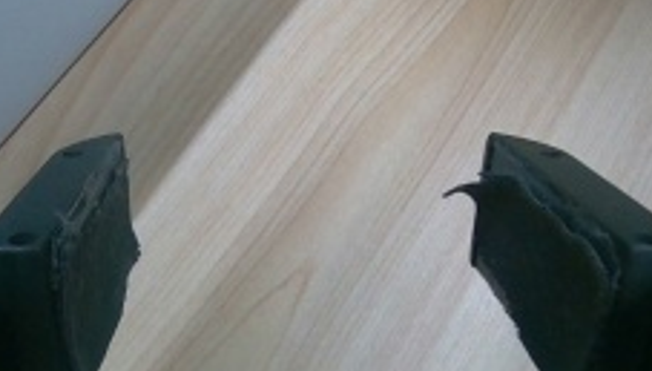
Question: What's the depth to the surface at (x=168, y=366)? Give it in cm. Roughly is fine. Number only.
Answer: 17

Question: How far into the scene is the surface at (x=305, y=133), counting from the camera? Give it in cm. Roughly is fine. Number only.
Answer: 19

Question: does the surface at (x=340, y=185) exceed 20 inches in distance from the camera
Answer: no

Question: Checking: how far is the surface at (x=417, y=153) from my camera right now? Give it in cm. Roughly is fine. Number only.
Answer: 20

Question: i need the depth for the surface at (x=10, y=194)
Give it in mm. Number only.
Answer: 173

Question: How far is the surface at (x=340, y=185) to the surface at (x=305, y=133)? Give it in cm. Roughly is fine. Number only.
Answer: 2

